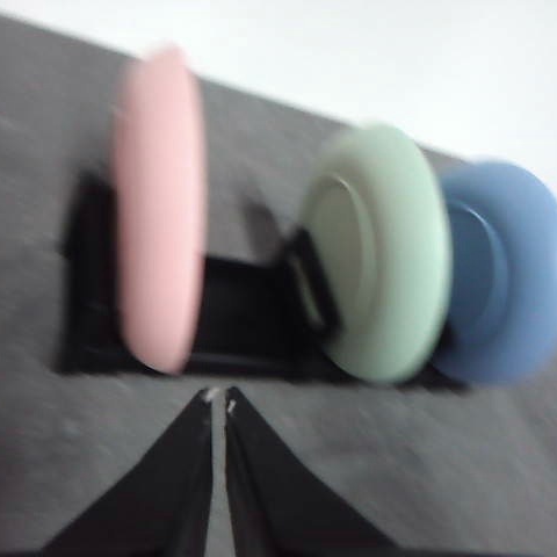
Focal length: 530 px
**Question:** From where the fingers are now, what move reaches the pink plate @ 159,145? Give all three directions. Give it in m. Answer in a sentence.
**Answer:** Along the gripper's own axes, the pink plate @ 159,145 is offset from the fingertips by 0.028 m left, 0.044 m up and 0.141 m forward.

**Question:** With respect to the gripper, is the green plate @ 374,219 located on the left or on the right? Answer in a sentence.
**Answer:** With respect to the fingers, the green plate @ 374,219 is located on the right.

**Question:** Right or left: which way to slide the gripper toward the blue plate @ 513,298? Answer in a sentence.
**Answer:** Horizontally, the blue plate @ 513,298 is offset from the gripper to the right.

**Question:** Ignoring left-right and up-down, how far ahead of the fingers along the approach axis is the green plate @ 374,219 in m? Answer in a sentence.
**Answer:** Counting only the direction the gripper points, the green plate @ 374,219 is ahead of the jaw tips by 0.225 m.

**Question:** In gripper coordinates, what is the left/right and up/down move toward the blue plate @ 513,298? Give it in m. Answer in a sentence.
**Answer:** To center the blue plate @ 513,298 on the tool axis, the gripper moves 0.215 m right and 0.079 m down.

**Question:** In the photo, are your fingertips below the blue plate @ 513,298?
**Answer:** Yes.

